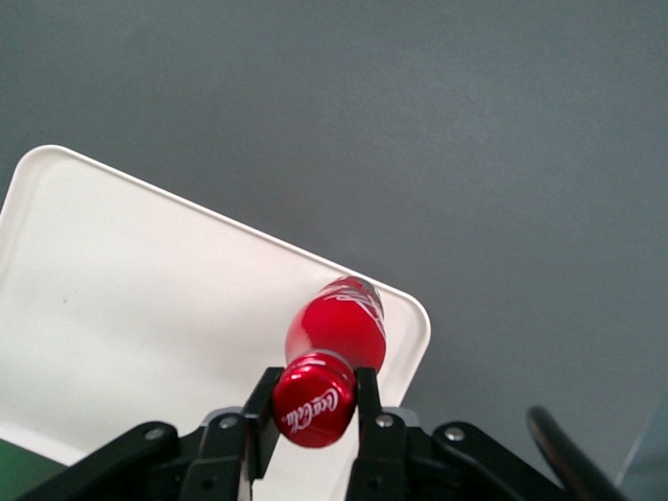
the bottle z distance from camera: 6.6 in
